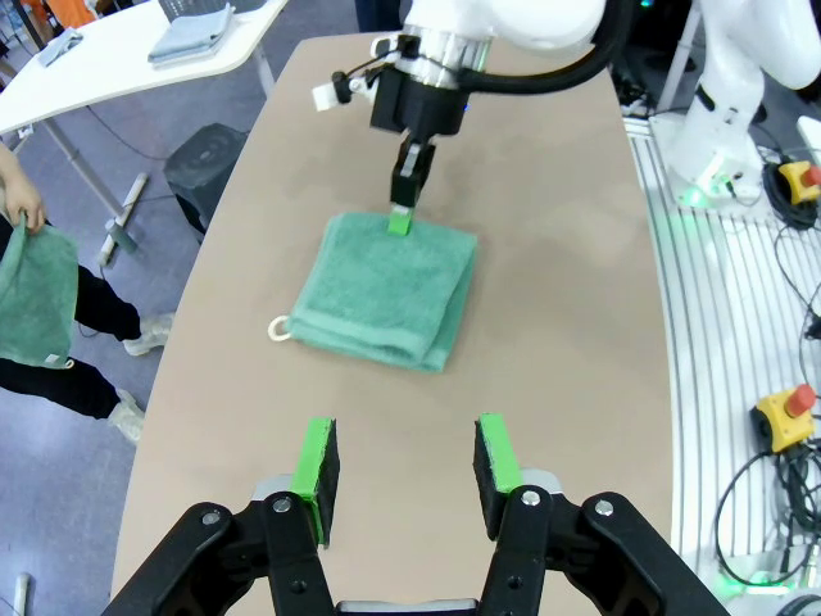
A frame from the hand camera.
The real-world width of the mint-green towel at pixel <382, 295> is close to 173 millimetres.
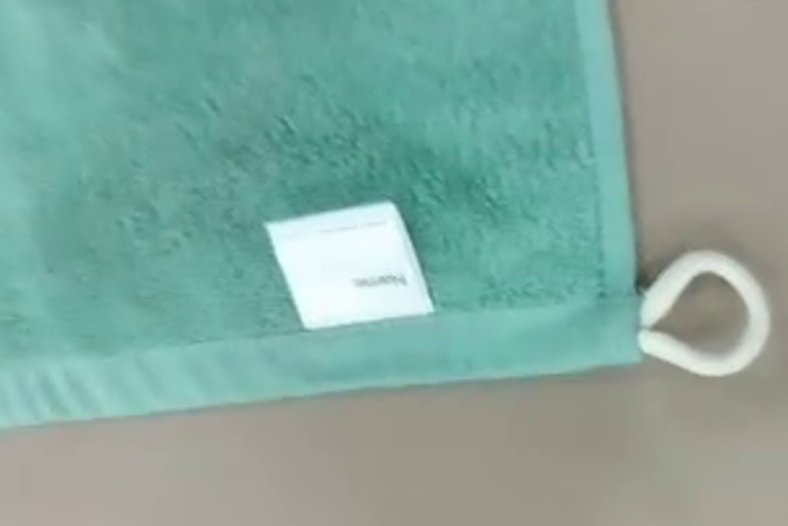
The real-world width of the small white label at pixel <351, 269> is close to 33 millimetres.
